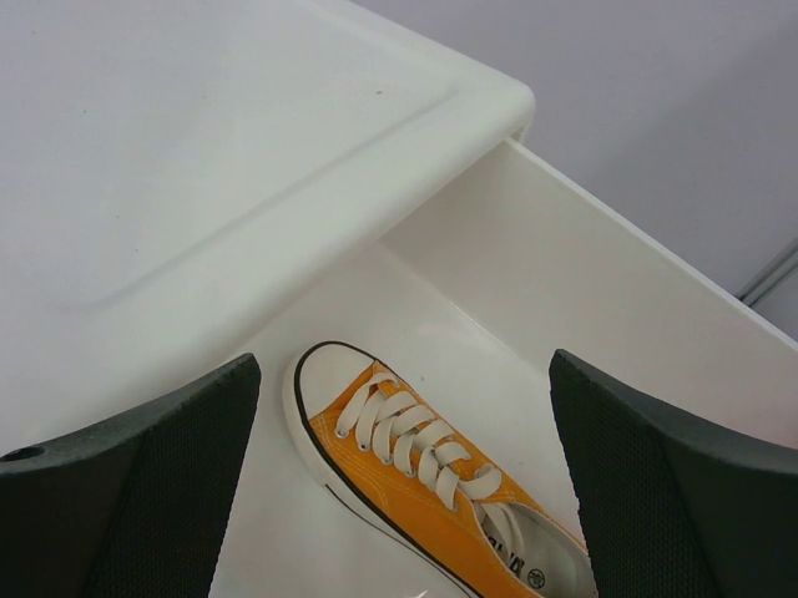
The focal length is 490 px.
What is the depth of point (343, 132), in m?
0.26
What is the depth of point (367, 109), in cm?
27.9
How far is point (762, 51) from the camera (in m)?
0.57
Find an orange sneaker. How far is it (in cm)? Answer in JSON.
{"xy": [369, 439], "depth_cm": 31.4}
